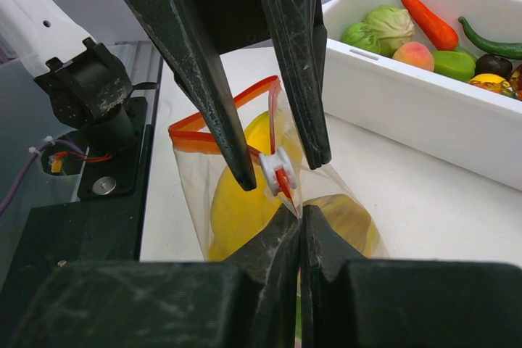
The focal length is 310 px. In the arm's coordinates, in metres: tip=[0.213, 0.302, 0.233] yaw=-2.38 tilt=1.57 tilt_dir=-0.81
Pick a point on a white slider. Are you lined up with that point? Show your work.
White slider: pixel (275, 166)
Spot straight below the gripper: (299, 210)
Error right in the image ≈ -0.011 m
Error up in the image ≈ 0.004 m
Image right, in the arm's axes = (cos(yaw), sin(yaw)) = (cos(-2.38), sin(-2.38)) = (-0.724, -0.690)
Image up, in the arm's axes = (-sin(yaw), cos(yaw)) = (0.690, -0.724)
Move = error right * image right + error up * image up = -0.011 * (-0.724, -0.690) + 0.004 * (0.690, -0.724) = (0.011, 0.005) m
New position = tip + move = (0.213, 0.302) + (0.011, 0.005) = (0.224, 0.307) m
Length of the move = sqrt(0.011^2 + 0.005^2) = 0.012 m
Lined up (within 0.02 m)? 0.012 < 0.02, so yes
